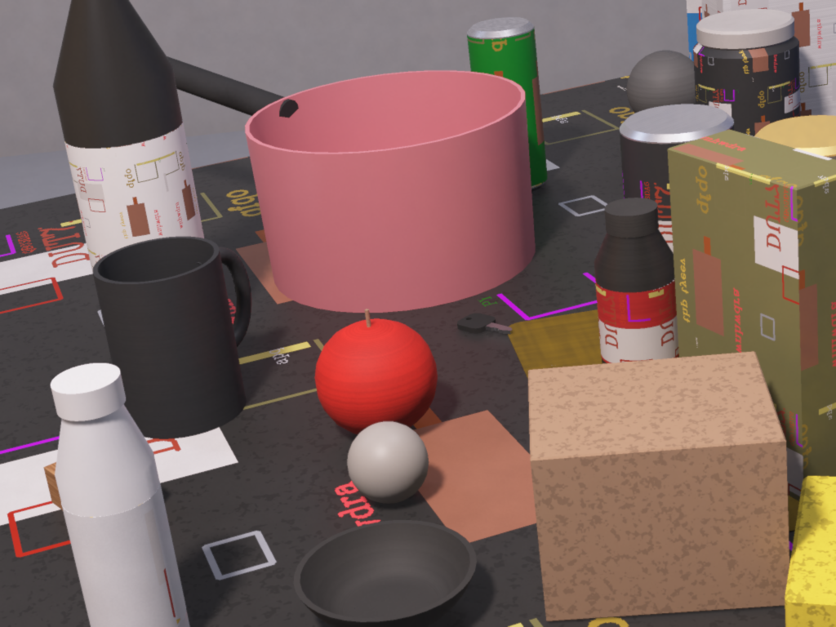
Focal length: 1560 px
What's the camera's distance to the jar at (749, 67)? Report lengths in millimeters. Reply in plain English.
The depth of the jar at (749, 67) is 1197 millimeters.
What's the camera's distance to the point at (708, 132)? Report lengths in millimeters. Reply in plain English.
The depth of the point at (708, 132) is 988 millimeters.
What's the camera's distance to the key at (482, 324)? Report lengths in millimeters. Reply in plain English.
The depth of the key at (482, 324) is 1011 millimeters.
